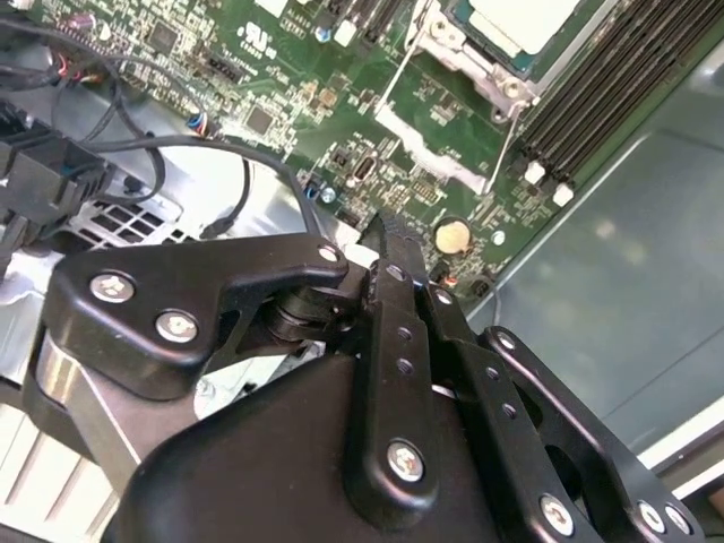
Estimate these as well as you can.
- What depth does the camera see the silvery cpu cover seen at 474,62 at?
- 213 mm
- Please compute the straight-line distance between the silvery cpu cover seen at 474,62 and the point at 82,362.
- 208 mm
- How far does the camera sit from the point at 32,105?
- 223 mm
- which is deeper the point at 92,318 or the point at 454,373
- the point at 454,373
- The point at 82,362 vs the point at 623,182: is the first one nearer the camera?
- yes
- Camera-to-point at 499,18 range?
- 203 mm
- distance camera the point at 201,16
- 212 mm
